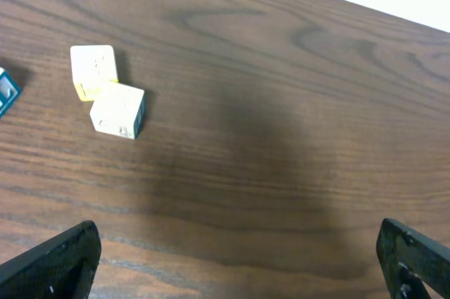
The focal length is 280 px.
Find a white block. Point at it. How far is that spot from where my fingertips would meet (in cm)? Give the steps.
Where the fingertips would meet: at (232, 245), depth: about 9.5 cm
White block: at (117, 112), depth: about 19.9 cm
Forward = object depth - fingertip depth = 19.9 - 9.5 = 10.4 cm
Right of the fingertips: about -8.2 cm
Down from the fingertips: about -5.6 cm
Distance = sqrt(forward^2 + right^2 + down^2) = sqrt(10.4^2 + (-8.2)^2 + (-5.6)^2) = 14.4 cm
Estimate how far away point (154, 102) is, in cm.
24.2
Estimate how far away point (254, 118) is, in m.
0.27
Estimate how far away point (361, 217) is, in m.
0.26
